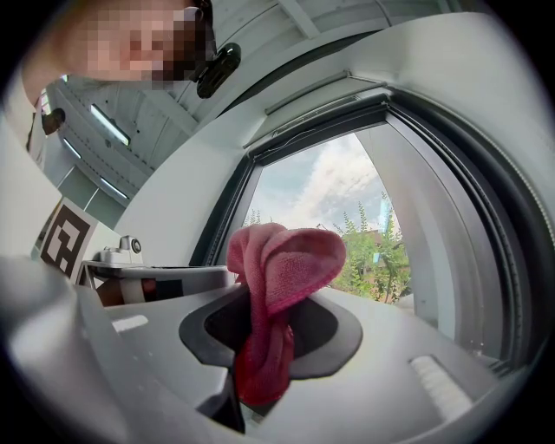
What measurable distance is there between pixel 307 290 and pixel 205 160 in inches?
21.76

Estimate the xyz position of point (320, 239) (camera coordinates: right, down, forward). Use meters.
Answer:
(0.030, 0.014, 0.086)

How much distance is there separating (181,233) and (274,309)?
1.296 feet

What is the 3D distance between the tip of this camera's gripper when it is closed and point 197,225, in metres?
0.391

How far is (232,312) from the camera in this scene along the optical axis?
0.069 metres

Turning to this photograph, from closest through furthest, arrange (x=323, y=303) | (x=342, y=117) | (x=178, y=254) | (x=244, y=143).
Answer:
1. (x=323, y=303)
2. (x=178, y=254)
3. (x=342, y=117)
4. (x=244, y=143)

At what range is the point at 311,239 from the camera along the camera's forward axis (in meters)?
0.088

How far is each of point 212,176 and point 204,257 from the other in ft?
1.005

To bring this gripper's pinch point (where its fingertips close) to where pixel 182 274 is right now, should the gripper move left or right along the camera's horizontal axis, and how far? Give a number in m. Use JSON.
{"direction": "left", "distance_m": 0.067}

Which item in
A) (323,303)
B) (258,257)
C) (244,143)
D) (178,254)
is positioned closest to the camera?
(323,303)

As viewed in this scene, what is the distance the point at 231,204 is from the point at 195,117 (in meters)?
1.814

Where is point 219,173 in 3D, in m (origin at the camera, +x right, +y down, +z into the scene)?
(-0.240, -0.195, 0.507)

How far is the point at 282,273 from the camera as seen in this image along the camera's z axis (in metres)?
0.081

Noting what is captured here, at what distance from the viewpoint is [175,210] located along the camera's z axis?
0.340m

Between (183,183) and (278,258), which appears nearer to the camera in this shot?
(278,258)

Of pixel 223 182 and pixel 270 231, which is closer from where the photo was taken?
pixel 270 231

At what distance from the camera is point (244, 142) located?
67.7 centimetres

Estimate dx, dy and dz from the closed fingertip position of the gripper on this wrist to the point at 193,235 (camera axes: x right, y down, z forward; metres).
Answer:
(-0.262, -0.001, 0.273)

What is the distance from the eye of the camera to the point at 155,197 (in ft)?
0.952

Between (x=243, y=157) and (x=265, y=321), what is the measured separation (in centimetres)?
71.1

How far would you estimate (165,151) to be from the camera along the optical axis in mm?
1796

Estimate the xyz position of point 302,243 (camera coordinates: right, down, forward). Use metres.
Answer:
(0.018, 0.017, 0.090)

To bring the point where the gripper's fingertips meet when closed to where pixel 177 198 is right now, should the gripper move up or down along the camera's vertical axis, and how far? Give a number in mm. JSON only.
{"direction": "up", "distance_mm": 119}

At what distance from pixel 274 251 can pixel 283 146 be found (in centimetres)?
56.9

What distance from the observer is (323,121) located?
0.432 m

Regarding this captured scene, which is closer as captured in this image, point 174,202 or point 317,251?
point 317,251

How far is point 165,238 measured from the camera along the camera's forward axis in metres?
0.300
